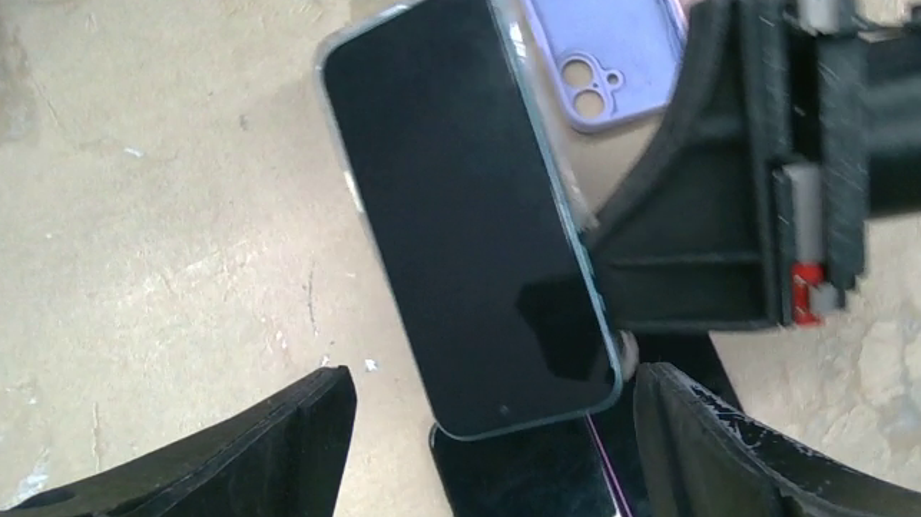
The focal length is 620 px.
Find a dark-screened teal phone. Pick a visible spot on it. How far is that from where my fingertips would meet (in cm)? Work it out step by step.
Where the fingertips would meet: pixel (496, 378), depth ~ 14.8 cm
Dark-screened teal phone: pixel (471, 211), depth ~ 20.5 cm
Forward = object depth - fingertip depth = 20.5 - 14.8 = 5.7 cm
Right of the fingertips ~ -1.1 cm
Down from the fingertips ~ -4.6 cm
Distance = sqrt(forward**2 + right**2 + down**2) = sqrt(5.7**2 + (-1.1)**2 + (-4.6)**2) = 7.4 cm
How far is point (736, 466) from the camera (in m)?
0.086
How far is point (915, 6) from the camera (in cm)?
18.1
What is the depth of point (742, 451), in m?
0.089
